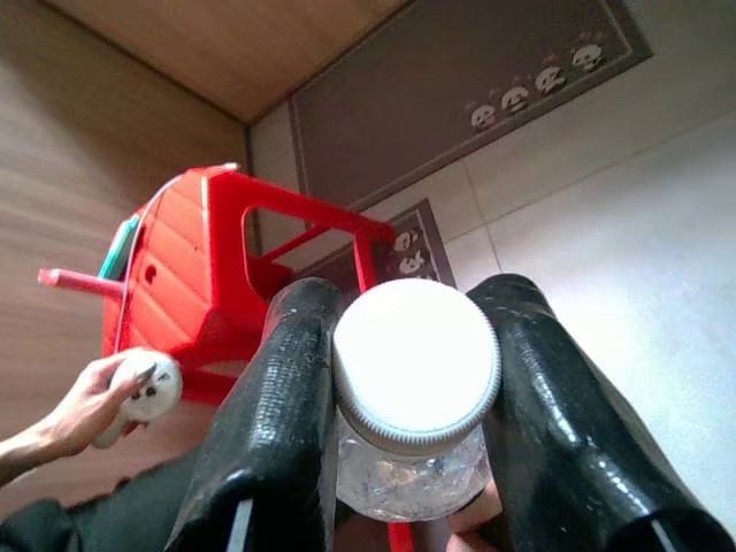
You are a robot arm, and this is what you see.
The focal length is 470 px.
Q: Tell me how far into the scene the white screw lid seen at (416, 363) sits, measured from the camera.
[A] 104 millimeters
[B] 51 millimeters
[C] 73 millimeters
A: [C]
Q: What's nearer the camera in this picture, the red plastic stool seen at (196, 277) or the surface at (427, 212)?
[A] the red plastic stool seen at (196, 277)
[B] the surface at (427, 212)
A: [A]
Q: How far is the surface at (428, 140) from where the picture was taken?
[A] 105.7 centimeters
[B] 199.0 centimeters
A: [A]
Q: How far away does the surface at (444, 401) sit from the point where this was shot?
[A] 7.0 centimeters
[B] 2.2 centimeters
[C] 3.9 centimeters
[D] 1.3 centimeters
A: [A]
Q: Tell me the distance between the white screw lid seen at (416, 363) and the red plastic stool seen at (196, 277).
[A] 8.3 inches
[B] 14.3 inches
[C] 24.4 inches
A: [C]
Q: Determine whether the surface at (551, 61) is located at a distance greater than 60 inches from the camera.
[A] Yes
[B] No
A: [B]
